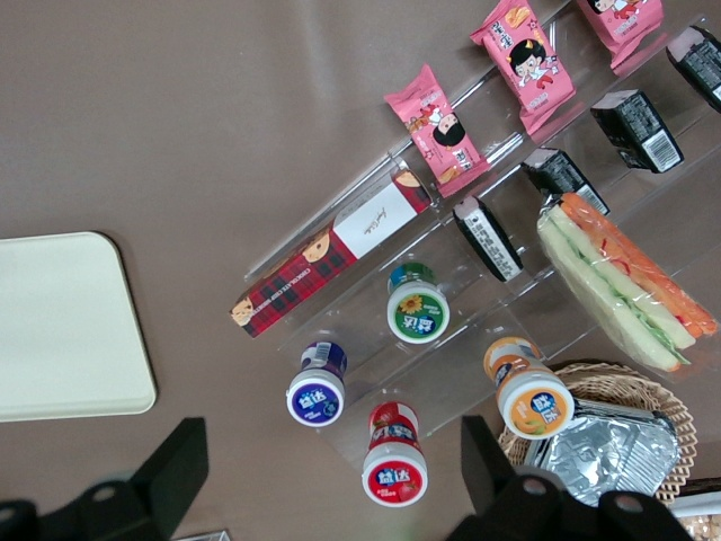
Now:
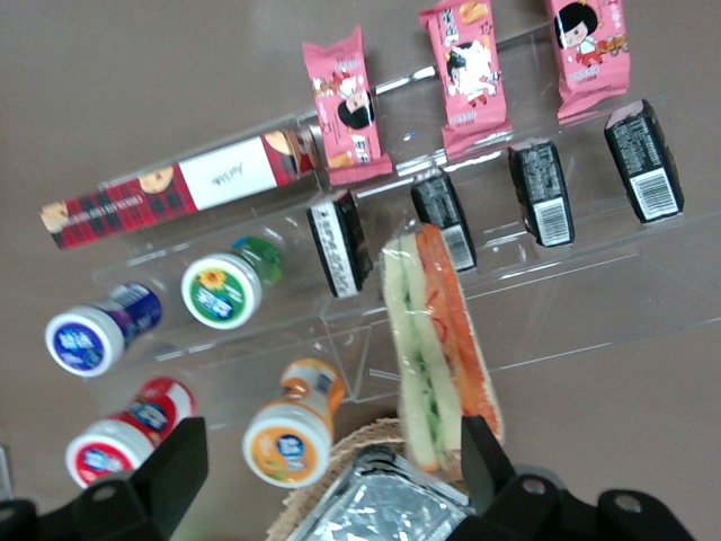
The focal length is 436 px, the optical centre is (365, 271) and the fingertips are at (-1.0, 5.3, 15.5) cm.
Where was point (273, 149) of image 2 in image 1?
[405, 186]
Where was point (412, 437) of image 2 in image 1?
[649, 351]
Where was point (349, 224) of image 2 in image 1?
[495, 220]
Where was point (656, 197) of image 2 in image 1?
out of view
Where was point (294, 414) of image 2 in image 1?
[535, 376]
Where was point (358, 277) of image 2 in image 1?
[517, 258]
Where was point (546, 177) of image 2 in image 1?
[645, 119]
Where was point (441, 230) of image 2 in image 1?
[575, 194]
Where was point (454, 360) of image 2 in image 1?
[647, 284]
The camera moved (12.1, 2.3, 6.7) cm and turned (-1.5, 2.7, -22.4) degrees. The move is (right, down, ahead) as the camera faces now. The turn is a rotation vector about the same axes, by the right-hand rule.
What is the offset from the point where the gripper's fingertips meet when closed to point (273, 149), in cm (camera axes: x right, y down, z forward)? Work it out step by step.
In image 1: (405, 186)
Lens distortion: small
With the camera's turn undone = (405, 186) rotated by (1.5, -2.7, 22.4) degrees = (417, 193)
Disparity in x = 417 - 273 = 144 px
Pixels from centre = 417 - 365 = 52 px
Depth = (focal length · move right - pixels from centre · move ahead) / disparity = (436 · 12.1 - 52 · 6.7) / 144 = (5275.6 - 348.4) / 144 = 4927.2 / 144 = 34.2 cm
Right of the camera = (x - centre x) · depth / focal length = (273 - 365) · 34.2 / 436 = -7.2 cm
Down from the camera = (y - centre y) · depth / focal length = (149 - 271) · 34.2 / 436 = -9.6 cm
Offset = (right, down, depth) - fingertips = (-7.2, -9.6, 34.2) - (-1.0, 5.3, 15.5) = (-6.2, -14.9, 18.7) cm
Between the fingers? no
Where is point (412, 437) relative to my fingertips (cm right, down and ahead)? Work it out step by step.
In image 1: (649, 351)
Lens distortion: small
With the camera's turn undone = (649, 351) rotated by (1.5, -2.7, 22.4) degrees = (572, 432)
Disparity in x = 572 - 412 = 160 px
Pixels from centre = 572 - 365 = 207 px
Depth = (focal length · move right - pixels from centre · move ahead) / disparity = (436 · 12.1 - 207 · 6.7) / 160 = (5275.6 - 1386.9) / 160 = 3888.7 / 160 = 24.3 cm
Right of the camera ≈ 2.7 cm
Down from the camera ≈ 9.4 cm
Offset = (right, down, depth) - fingertips = (2.7, 9.4, 24.3) - (-1.0, 5.3, 15.5) = (3.7, 4.1, 8.8) cm
Between the fingers? no
